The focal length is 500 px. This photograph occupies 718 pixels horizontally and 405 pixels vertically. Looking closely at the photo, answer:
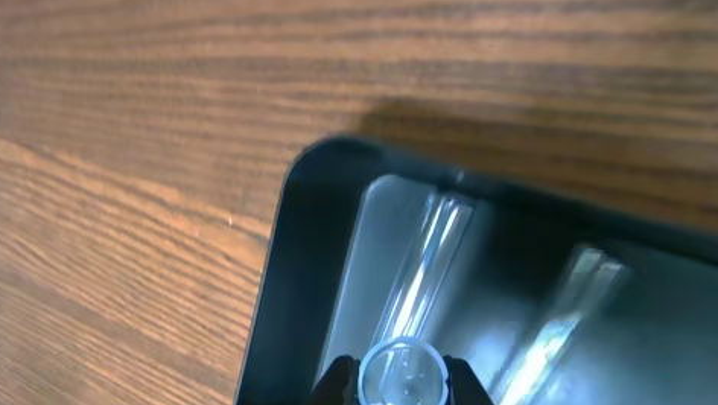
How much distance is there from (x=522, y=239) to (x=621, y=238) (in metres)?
0.033

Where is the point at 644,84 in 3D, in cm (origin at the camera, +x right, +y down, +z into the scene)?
(9.7, -4.0, 16.3)

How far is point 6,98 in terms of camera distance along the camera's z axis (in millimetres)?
299

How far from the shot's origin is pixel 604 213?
0.153 meters

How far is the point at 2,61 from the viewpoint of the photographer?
0.300 m

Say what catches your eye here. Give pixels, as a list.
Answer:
- clear test tube [402,382]

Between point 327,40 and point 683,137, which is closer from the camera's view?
point 683,137

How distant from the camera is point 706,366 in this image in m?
0.152

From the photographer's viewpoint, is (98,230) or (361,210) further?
(98,230)

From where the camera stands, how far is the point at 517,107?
181 mm

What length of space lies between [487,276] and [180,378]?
0.160 metres

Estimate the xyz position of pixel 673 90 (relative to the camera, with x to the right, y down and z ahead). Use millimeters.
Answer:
(105, -37, 159)

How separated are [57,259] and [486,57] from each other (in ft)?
0.808

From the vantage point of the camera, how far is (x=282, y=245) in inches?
6.98

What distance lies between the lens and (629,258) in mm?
162

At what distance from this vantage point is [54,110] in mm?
283

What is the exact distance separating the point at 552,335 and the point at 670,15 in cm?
11.6

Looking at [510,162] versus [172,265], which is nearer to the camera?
[510,162]
